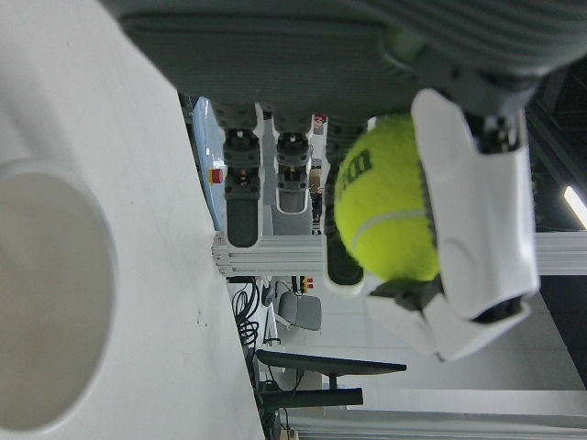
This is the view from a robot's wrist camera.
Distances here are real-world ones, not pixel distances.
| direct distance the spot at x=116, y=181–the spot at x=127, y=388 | 185 mm |
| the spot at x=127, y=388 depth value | 381 mm |
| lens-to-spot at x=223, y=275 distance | 666 mm |
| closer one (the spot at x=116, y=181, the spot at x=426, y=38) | The spot at x=426, y=38 |
